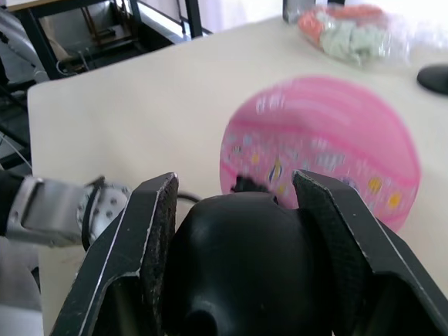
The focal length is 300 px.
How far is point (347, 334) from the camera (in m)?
0.06
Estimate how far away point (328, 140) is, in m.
0.22
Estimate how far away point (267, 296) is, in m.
0.06
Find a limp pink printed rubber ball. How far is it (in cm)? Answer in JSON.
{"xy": [328, 126], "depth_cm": 22.7}
